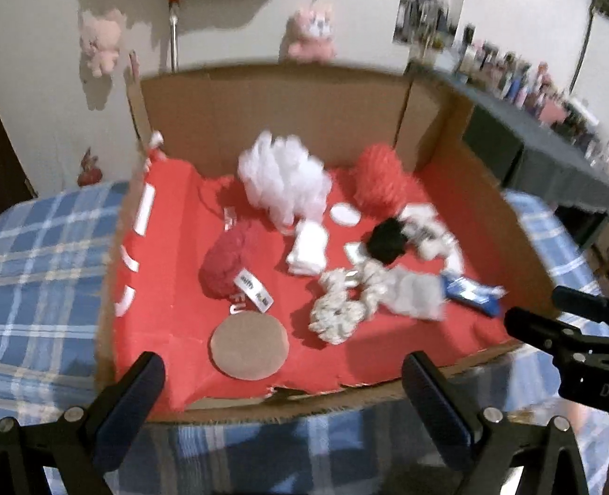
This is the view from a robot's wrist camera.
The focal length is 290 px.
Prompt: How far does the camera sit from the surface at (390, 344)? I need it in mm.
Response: roughly 214 mm

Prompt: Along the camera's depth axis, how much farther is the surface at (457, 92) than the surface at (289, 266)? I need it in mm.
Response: roughly 37 mm

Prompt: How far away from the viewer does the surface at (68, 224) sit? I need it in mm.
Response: roughly 262 mm

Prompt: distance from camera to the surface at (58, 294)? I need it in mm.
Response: roughly 203 mm

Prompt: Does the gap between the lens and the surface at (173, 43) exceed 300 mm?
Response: yes

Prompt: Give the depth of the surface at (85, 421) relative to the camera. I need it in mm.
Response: roughly 52 mm

